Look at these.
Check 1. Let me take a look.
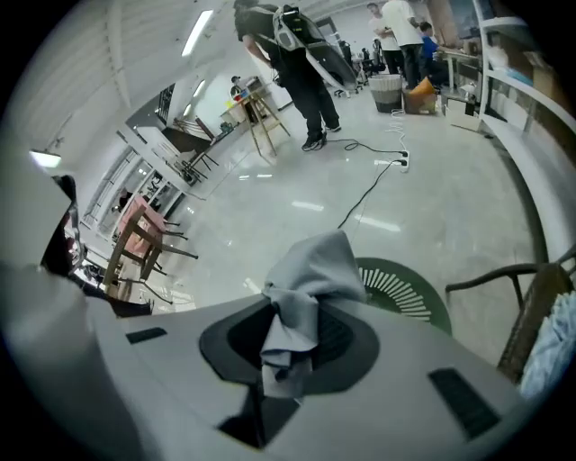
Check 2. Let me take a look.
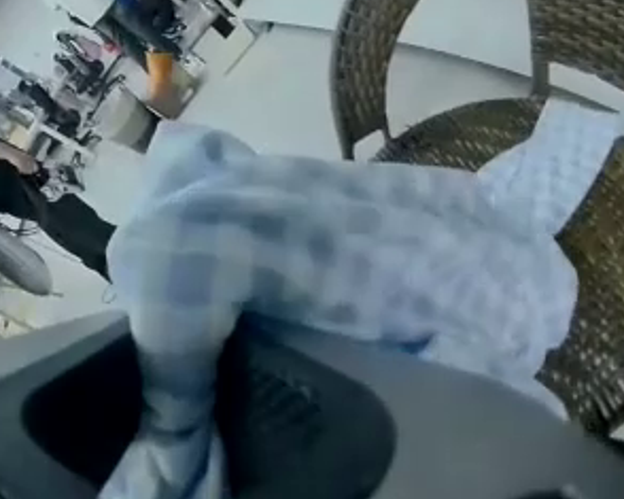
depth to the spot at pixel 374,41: 37 cm
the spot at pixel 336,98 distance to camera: 41 cm
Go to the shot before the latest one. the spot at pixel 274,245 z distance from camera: 82 cm
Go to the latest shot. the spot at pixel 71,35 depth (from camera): 271 cm
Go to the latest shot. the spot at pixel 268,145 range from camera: 124 cm
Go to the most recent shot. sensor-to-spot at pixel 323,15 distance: 102 cm
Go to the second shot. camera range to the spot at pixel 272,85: 136 cm
